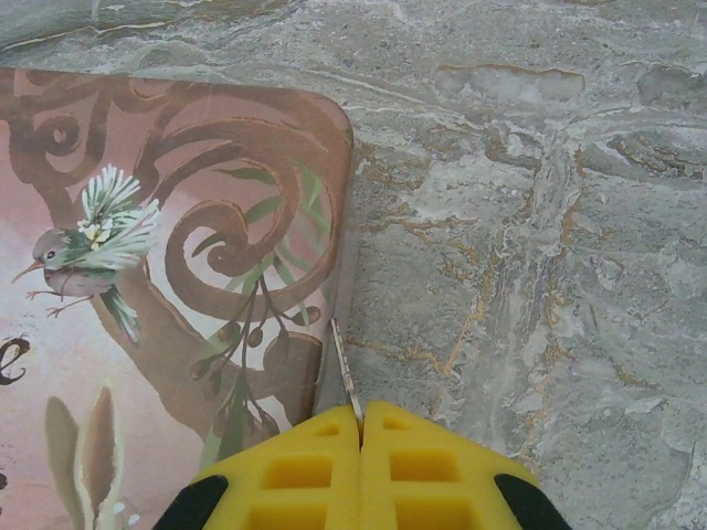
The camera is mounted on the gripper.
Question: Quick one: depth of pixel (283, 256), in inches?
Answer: I'd say 4.5 in.

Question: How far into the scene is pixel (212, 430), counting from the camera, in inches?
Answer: Somewhere near 4.0 in.

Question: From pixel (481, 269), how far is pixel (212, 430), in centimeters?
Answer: Looks like 12.4 cm.

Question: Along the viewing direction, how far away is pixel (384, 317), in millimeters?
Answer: About 180 mm from the camera.

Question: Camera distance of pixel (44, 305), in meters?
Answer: The camera is 0.112 m from pixel (44, 305).

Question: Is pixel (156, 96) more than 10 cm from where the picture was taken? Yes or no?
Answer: Yes

